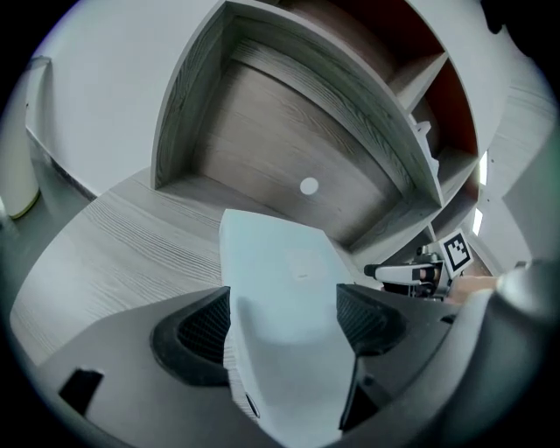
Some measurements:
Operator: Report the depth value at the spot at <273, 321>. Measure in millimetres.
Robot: 115 mm
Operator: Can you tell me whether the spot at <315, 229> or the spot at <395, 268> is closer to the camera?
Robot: the spot at <395, 268>
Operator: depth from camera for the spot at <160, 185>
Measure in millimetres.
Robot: 203 mm
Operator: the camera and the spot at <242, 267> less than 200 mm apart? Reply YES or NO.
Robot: YES
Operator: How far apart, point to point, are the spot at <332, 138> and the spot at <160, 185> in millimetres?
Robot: 384 mm
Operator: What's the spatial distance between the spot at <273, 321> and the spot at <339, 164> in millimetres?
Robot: 352 mm
